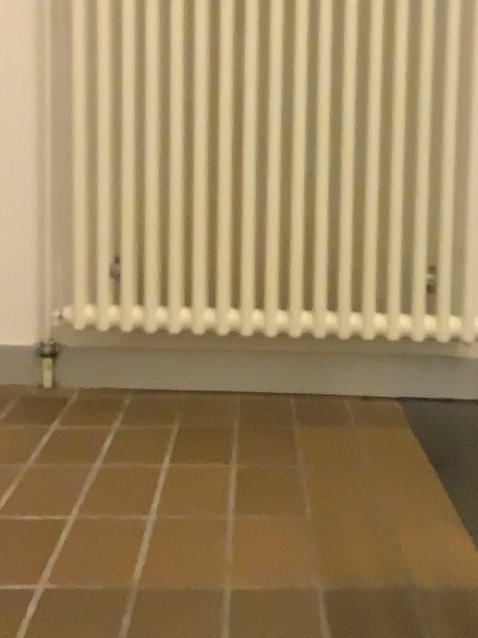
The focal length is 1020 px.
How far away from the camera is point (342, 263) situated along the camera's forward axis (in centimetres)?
193

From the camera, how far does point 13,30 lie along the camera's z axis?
1.98 meters

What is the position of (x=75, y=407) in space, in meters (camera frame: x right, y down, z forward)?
(-0.30, 0.16, 1.92)

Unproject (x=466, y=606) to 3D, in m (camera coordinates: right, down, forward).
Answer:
(0.25, 0.31, 1.13)

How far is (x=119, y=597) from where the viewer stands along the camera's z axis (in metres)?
1.15

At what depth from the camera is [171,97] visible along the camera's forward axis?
1891 mm

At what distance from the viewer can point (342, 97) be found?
1.86 metres

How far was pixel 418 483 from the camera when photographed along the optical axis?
59.2 inches

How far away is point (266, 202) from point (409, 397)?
1.50 ft

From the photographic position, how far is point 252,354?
2.03 metres

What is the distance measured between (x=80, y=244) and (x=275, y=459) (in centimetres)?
62

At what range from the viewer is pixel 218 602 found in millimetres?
1141

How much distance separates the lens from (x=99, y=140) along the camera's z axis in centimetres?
193

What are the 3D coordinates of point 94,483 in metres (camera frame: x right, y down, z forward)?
(-0.21, 0.23, 1.51)
